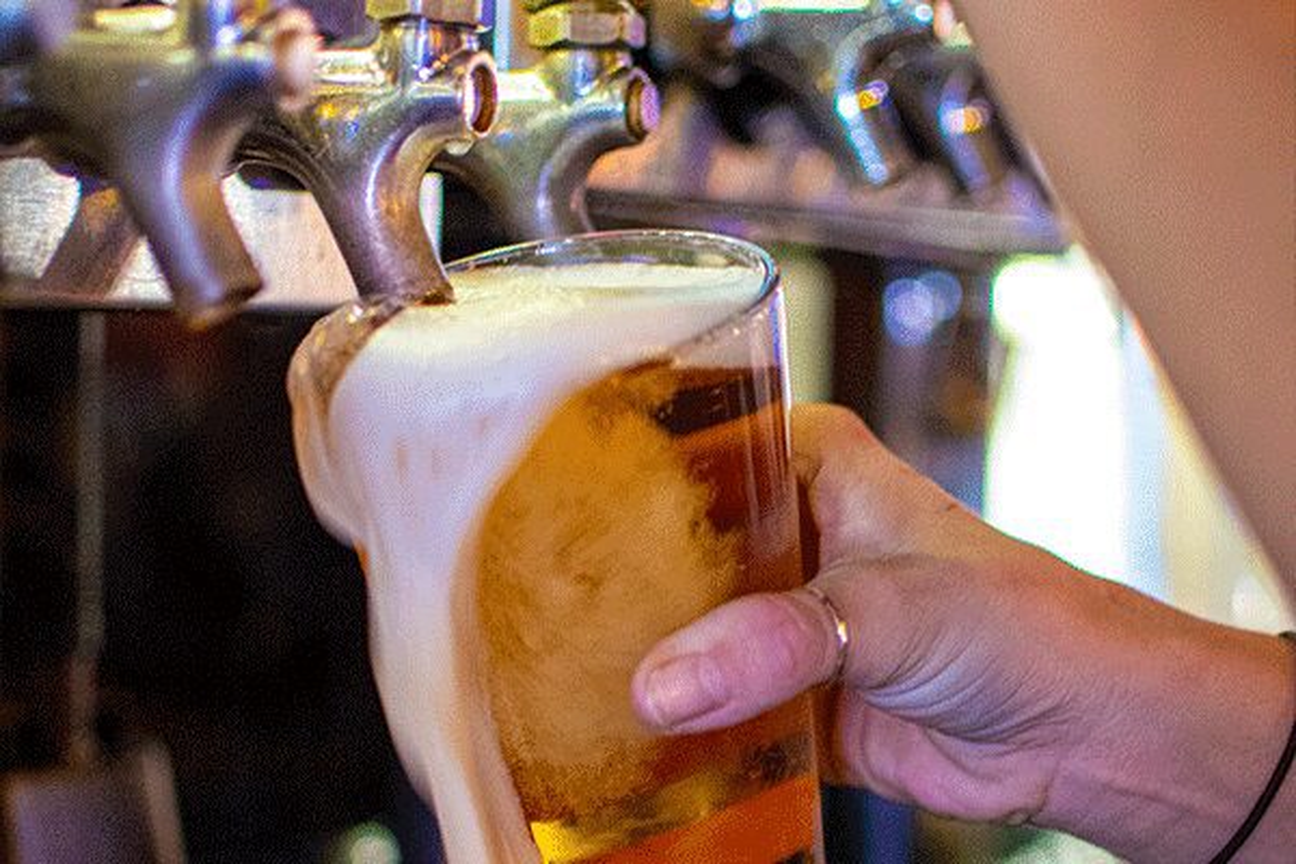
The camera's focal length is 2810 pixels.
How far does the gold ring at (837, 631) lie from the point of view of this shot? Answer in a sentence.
From the lens, the gold ring at (837, 631) is about 566 mm away.
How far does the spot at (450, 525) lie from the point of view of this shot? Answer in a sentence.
From the lens, the spot at (450, 525) is about 502 mm away.
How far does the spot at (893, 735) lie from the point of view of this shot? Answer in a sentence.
From the lens, the spot at (893, 735) is about 744 mm away.
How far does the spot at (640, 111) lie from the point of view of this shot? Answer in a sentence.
From the lens, the spot at (640, 111) is about 634 mm away.
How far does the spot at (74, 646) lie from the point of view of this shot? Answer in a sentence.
From the lens, the spot at (74, 646) is about 680 mm away.
